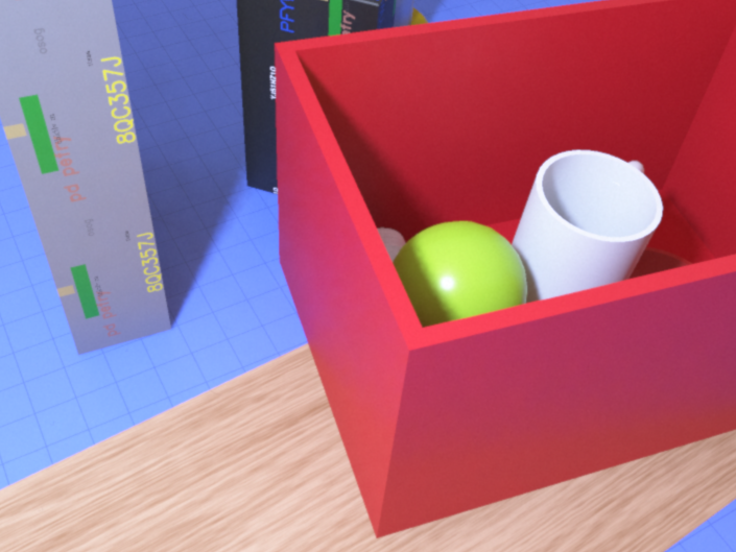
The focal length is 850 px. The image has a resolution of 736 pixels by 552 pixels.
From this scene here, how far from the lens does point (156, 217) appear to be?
587 millimetres

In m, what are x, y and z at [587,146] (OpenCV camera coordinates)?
(0.147, -0.087, 0.568)

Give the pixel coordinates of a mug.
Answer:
(592,208)

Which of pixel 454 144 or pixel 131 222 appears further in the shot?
pixel 454 144

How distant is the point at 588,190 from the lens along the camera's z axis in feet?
1.607

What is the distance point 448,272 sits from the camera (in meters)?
0.418

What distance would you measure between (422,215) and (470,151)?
5.7 centimetres

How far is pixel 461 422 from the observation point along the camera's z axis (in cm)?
37.8

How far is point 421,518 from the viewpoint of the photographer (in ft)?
1.467

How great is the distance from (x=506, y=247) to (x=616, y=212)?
3.65 inches

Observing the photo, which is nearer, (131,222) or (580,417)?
(580,417)

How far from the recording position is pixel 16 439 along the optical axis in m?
0.473

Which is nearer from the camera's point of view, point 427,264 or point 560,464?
point 427,264

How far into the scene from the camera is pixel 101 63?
0.373 metres

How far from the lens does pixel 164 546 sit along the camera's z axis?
439 mm

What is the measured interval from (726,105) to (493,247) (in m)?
0.230

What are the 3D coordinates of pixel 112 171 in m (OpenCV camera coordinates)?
(-0.125, -0.051, 0.419)

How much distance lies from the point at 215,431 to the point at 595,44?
314 millimetres
